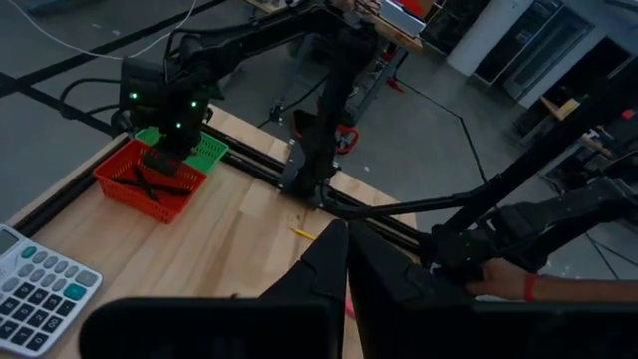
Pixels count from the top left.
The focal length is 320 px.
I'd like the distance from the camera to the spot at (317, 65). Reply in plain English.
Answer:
Roughly 273 cm.
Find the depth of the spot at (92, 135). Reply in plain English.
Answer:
It's about 167 cm away.
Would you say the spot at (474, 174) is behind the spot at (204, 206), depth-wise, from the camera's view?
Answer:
yep
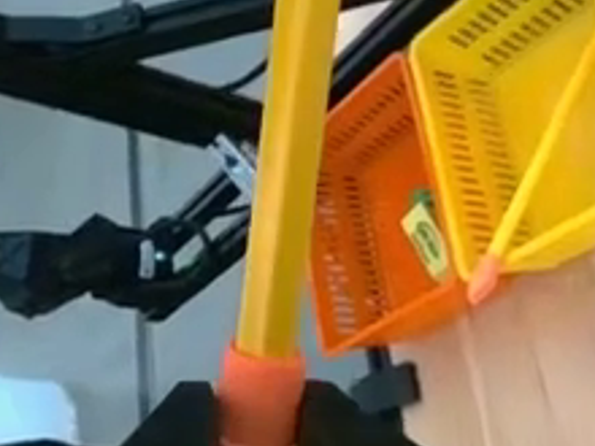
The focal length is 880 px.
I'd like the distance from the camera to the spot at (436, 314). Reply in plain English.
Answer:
Roughly 50 cm.
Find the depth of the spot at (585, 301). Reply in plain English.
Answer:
It's about 46 cm away.
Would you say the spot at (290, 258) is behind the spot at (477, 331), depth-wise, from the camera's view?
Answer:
nope
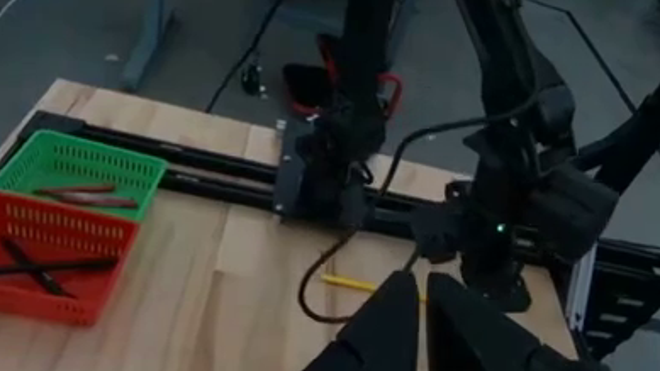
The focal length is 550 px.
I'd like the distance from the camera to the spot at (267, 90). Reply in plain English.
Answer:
Roughly 248 cm.
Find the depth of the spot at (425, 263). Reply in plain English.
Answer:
It's about 74 cm away.
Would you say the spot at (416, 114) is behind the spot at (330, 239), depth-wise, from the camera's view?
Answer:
yep
